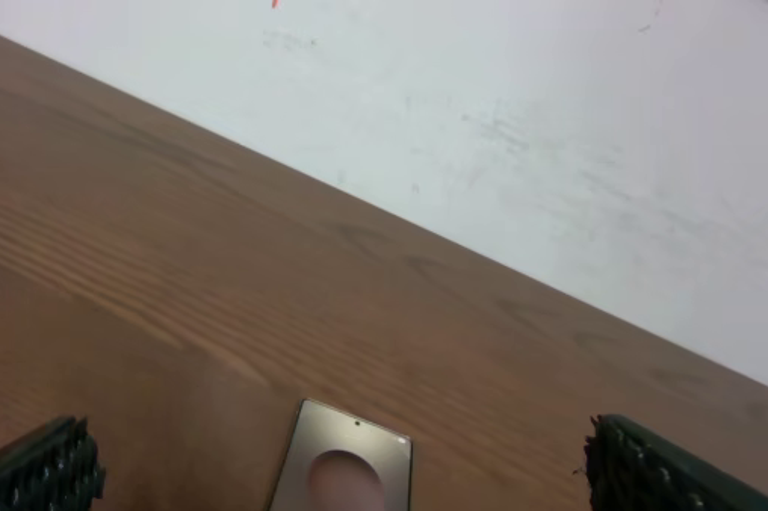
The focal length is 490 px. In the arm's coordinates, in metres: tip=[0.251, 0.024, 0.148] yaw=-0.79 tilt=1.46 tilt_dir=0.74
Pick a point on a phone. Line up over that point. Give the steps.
Phone: at (340, 498)
Going straight down, the gripper lands: below the picture
Error right in the picture ≈ 0.067 m
Error up in the picture ≈ 0.099 m
Picture right, in the arm's axes = (cos(yaw), sin(yaw)) = (cos(-0.79), sin(-0.79)) = (0.704, -0.710)
Picture up, in the arm's axes = (-sin(yaw), cos(yaw)) = (0.710, 0.704)
Move = error right · picture right + error up · picture up = 0.067 · (0.704, -0.710) + 0.099 · (0.710, 0.704) = (0.117, 0.022) m
New position = tip + move = (0.251, 0.024) + (0.117, 0.022) = (0.368, 0.046) m
Distance to move = √(0.117² + 0.022²) = 0.119 m
Lined up already (within 0.02 m)? 0.119 ≥ 0.02, so no
